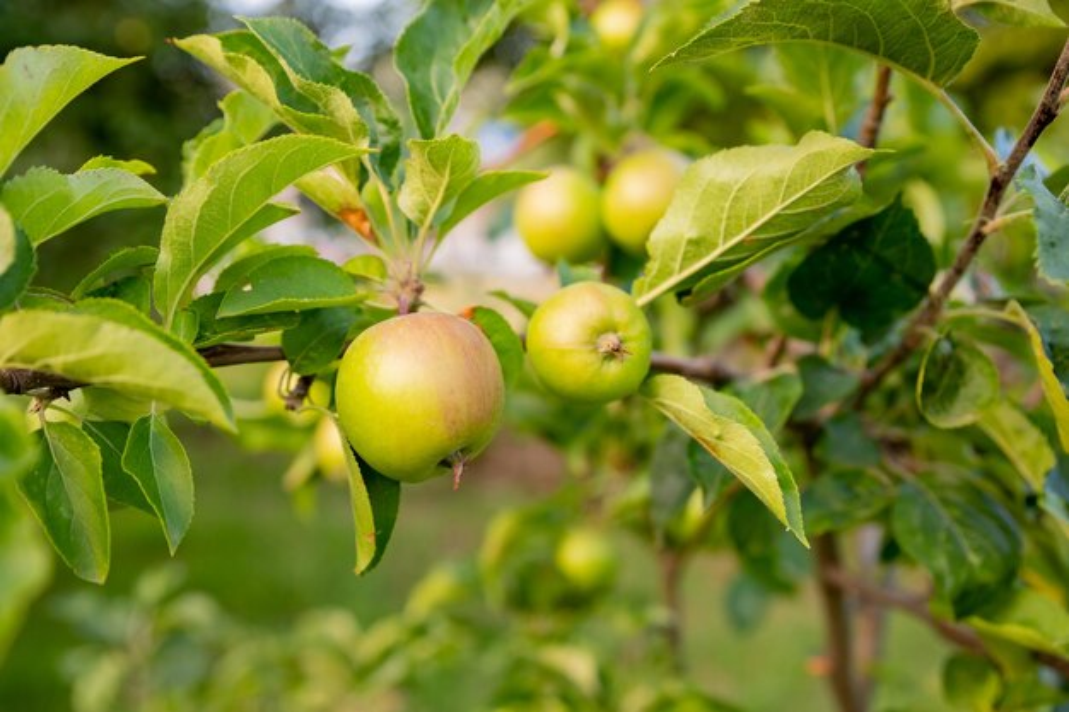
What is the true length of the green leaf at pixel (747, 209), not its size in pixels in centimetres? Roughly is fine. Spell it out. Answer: ten centimetres
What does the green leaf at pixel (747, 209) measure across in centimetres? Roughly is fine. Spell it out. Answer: four centimetres
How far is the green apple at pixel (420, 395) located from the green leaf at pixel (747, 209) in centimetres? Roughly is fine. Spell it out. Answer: fifteen centimetres
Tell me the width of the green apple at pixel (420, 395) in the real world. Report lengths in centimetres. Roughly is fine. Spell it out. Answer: six centimetres
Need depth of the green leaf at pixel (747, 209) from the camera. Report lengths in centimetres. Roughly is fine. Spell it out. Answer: fifty-nine centimetres
